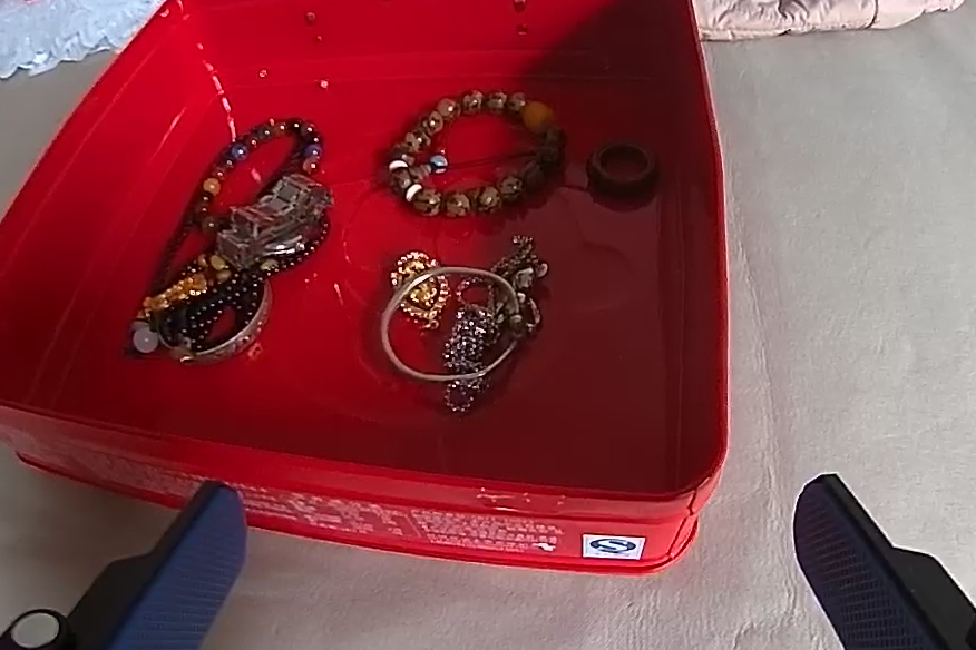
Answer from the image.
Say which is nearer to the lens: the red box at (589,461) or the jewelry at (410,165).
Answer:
the red box
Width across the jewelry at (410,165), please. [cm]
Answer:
7.3cm
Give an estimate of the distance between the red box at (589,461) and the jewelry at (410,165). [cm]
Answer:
14.5cm
